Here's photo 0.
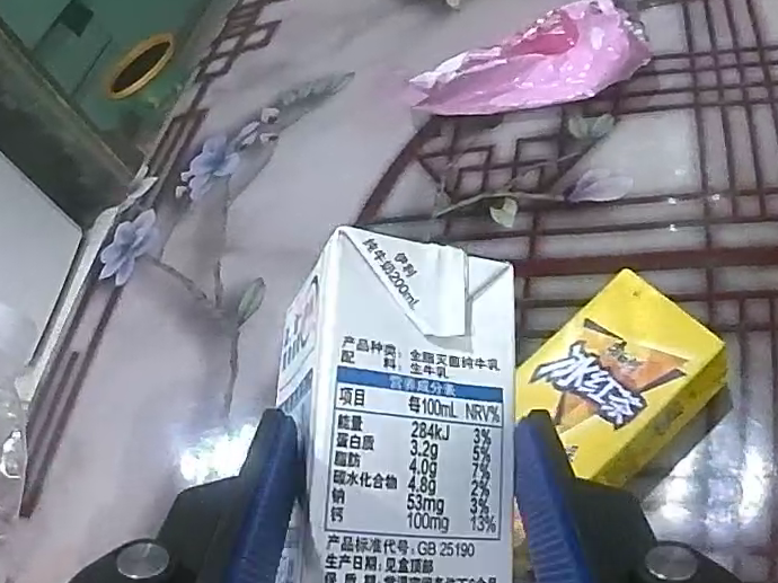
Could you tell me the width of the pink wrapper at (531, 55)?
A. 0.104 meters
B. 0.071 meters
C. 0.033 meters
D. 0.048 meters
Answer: D.
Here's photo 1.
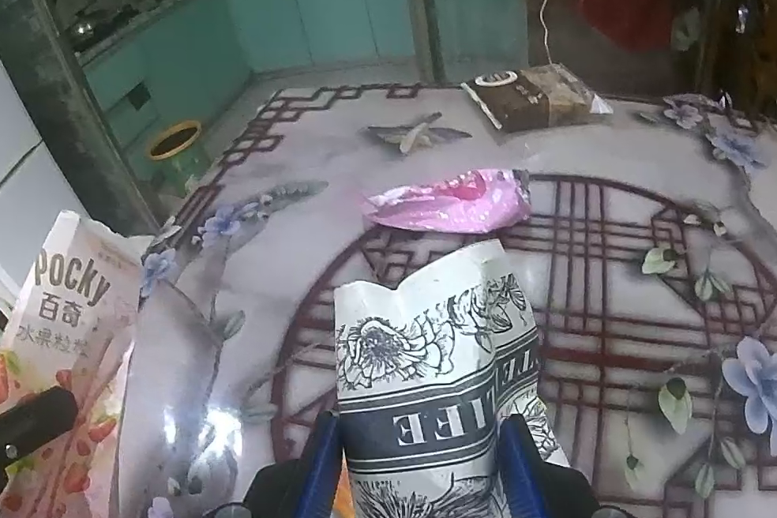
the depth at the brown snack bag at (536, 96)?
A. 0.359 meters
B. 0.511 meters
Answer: B.
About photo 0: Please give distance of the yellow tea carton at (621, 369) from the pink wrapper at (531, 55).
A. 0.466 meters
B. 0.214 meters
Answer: B.
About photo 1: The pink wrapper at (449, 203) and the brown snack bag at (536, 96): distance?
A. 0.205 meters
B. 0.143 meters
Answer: A.
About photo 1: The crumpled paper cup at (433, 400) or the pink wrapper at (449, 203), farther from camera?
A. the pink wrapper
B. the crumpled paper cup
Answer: A.
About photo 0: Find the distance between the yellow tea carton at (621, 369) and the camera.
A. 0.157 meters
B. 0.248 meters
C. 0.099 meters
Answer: B.
